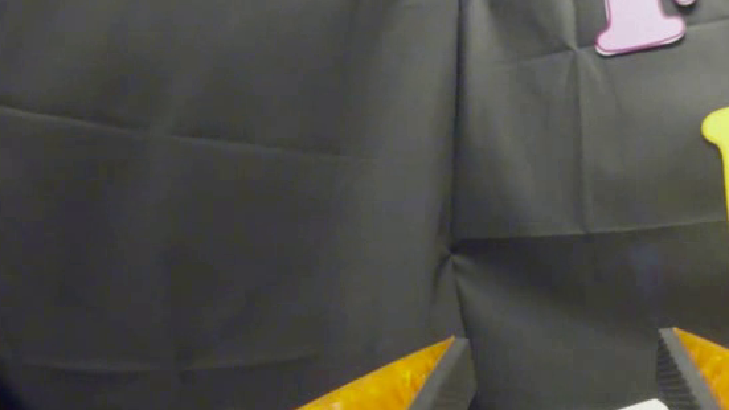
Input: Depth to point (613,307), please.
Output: About 591 millimetres from the camera.
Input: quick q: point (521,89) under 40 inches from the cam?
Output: Yep
